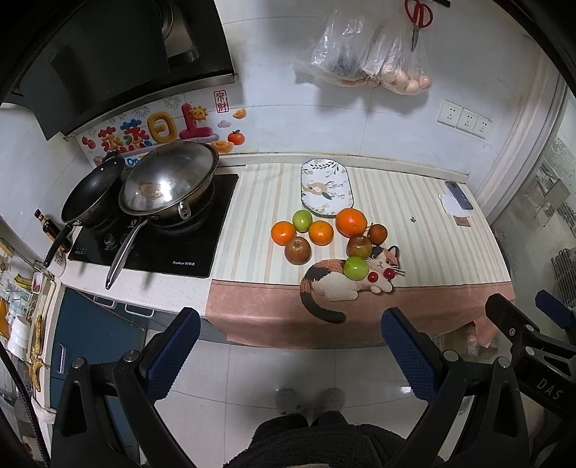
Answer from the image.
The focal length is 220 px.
In three-dimensional space, how far apart are the wok near (169, 179) and the spot at pixel (289, 278)? A rough figure will do.
39 cm.
Which one is more in the foreground, the wok near (169, 179) or the stove near (155, 233)?
The wok.
Check which of the spot at pixel (234, 268) and the oval patterned plate near (327, 187) is farther from the camera.
The oval patterned plate near (327, 187).
